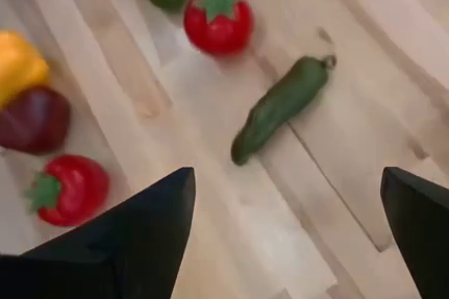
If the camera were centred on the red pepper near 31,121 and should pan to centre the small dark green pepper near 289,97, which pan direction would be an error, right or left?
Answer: left
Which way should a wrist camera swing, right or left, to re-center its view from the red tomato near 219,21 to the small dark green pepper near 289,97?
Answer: right
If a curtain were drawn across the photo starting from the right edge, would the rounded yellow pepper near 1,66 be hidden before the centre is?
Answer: no
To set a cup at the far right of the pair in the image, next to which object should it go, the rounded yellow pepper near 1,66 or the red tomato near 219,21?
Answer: the red tomato
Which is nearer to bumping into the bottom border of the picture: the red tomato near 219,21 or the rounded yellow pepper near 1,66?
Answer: the rounded yellow pepper
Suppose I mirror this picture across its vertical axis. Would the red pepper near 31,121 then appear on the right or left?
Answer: right
